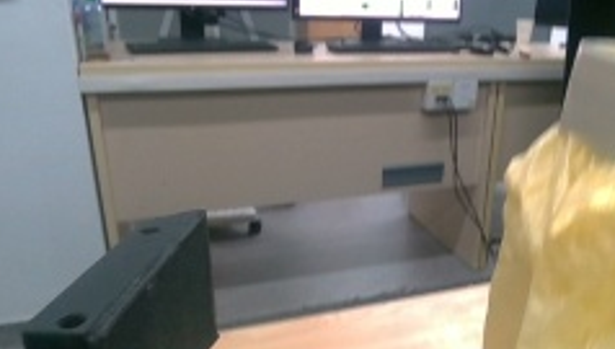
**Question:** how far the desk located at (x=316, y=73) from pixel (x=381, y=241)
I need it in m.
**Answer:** Approximately 0.833 meters.

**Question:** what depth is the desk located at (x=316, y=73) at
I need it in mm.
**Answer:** That's 1561 millimeters.

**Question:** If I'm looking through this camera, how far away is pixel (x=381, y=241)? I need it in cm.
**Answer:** It's 214.5 centimeters away.

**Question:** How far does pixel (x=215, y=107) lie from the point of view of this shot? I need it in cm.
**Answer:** 153.6 centimeters.

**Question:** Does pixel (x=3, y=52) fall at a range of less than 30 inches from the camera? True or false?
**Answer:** False.

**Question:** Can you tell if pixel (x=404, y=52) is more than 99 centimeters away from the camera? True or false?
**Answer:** True.

